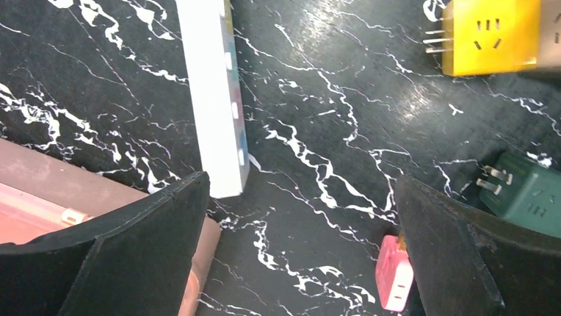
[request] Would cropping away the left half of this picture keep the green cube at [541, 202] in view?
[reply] yes
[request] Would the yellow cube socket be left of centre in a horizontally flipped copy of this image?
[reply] yes
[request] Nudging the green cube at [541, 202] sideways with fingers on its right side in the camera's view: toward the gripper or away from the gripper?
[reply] toward the gripper
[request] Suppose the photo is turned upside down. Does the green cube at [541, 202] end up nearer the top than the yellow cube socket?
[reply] yes
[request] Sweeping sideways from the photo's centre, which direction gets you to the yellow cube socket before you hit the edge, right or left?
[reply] right
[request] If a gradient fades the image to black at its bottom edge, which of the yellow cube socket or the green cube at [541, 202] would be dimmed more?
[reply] the green cube
